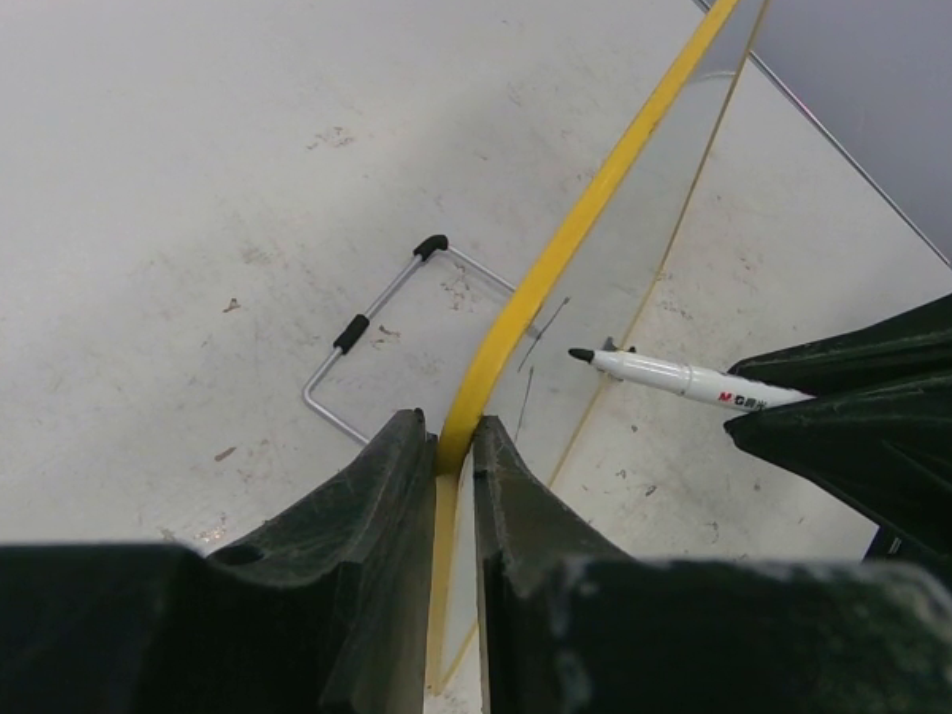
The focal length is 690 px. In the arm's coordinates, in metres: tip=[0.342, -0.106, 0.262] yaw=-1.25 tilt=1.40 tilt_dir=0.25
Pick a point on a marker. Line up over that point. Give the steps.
Marker: pixel (698, 384)
Spot straight below the gripper: (450, 427)
Error right in the picture ≈ 0.081 m
Error up in the picture ≈ 0.031 m
Picture right, in the arm's axes = (cos(yaw), sin(yaw)) = (cos(-1.25), sin(-1.25)) = (0.315, -0.949)
Picture up, in the arm's axes = (-sin(yaw), cos(yaw)) = (0.949, 0.315)
Move = error right × picture right + error up × picture up = 0.081 × (0.315, -0.949) + 0.031 × (0.949, 0.315) = (0.055, -0.067) m
Goal = tip + move = (0.342, -0.106) + (0.055, -0.067) = (0.397, -0.173) m
Distance to move = √(0.055² + (-0.067)²) = 0.087 m
Lined up before the move (within 0.02 m)? 0.087 ≥ 0.02, so no
